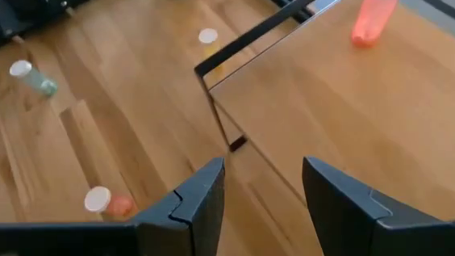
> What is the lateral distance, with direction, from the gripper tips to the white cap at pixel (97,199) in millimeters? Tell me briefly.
Best guess: 171 millimetres left.
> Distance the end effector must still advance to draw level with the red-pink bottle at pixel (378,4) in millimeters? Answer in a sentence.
It's 114 millimetres.
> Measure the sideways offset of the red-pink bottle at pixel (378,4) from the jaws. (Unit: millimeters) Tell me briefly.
Probably 89 millimetres right.
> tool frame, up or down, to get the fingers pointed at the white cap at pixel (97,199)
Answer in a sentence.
Move down.
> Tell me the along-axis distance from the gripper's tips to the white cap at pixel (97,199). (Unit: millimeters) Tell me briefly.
139 millimetres forward.
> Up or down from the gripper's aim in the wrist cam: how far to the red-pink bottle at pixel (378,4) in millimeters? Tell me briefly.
Looks like 70 millimetres up.
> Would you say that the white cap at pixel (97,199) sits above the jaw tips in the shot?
No.
